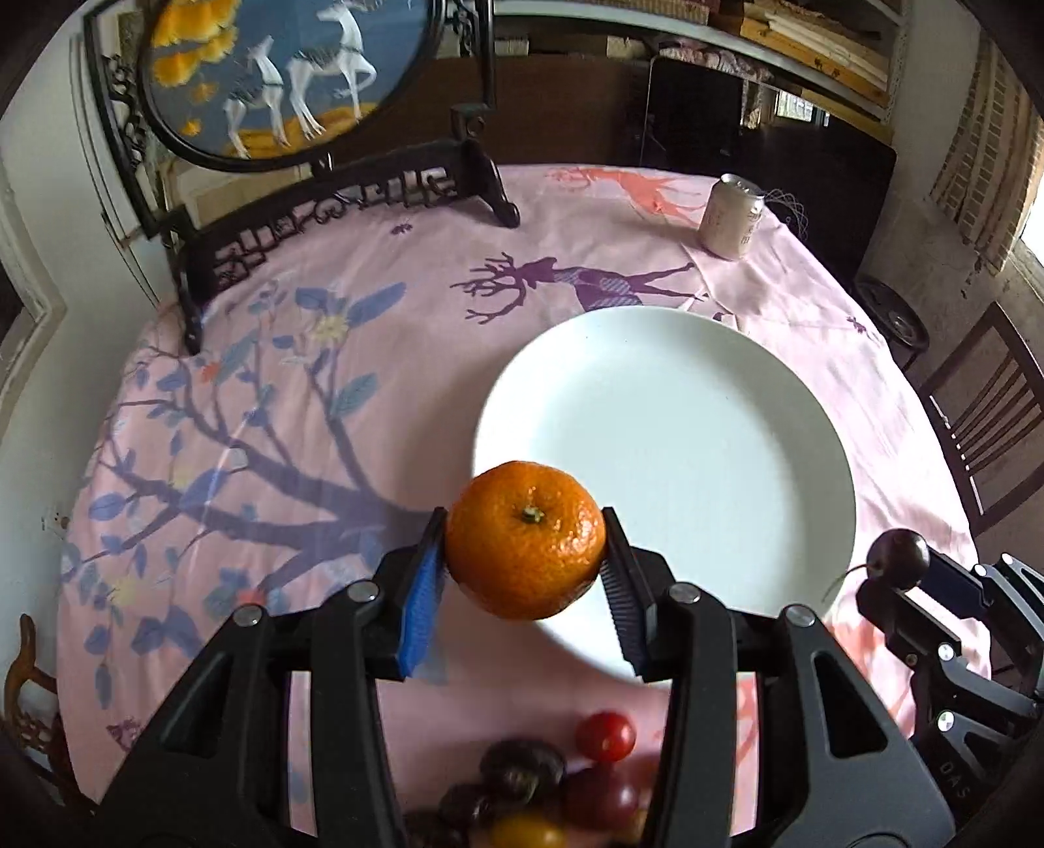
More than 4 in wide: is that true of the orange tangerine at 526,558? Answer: No
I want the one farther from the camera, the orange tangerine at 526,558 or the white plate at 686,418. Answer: white plate
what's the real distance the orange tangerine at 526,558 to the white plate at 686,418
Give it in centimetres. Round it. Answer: 21
